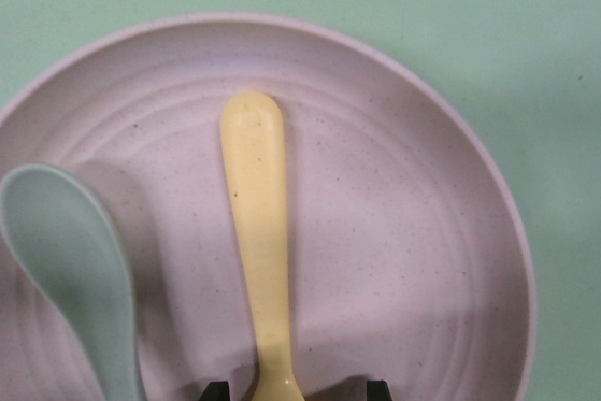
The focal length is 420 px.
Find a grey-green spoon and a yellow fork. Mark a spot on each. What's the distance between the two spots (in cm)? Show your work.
Grey-green spoon: pixel (76, 278), depth: about 14.2 cm
Yellow fork: pixel (267, 301), depth: about 14.9 cm
Offset in the image plane: about 6.5 cm
Depth offset = 14.9 - 14.2 = 0.7 cm
Straight-line distance = sqrt(offset in the image plane^2 + depth offset^2) = sqrt(6.5^2 + 0.7^2) = 6.5 cm
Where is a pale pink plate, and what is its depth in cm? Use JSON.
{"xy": [409, 235], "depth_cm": 15.5}
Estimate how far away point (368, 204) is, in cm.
15.3
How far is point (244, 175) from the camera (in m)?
0.143
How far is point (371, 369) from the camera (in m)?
0.163
